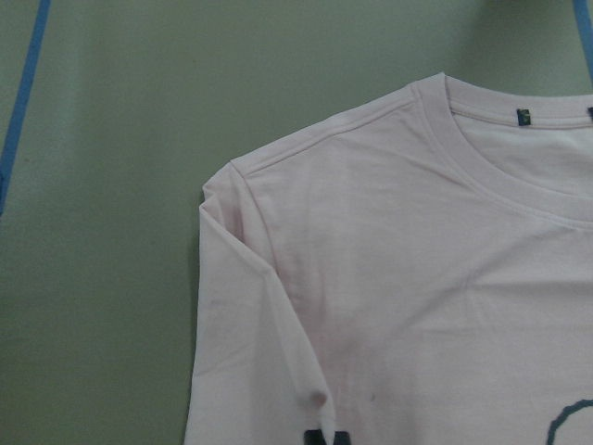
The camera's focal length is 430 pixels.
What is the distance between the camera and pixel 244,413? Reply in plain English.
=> Somewhere near 231 millimeters.
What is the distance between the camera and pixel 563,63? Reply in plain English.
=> Somewhere near 295 millimeters.
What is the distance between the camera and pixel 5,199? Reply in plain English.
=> Somewhere near 279 millimeters.
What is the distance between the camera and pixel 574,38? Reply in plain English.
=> Somewhere near 301 millimeters.
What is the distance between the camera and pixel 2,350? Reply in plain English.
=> Somewhere near 248 millimeters.
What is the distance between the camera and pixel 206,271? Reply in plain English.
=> Somewhere near 255 millimeters.
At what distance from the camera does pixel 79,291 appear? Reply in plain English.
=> I'd estimate 258 millimeters.
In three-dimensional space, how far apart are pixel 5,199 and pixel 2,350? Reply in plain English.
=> My estimate is 96 millimeters.
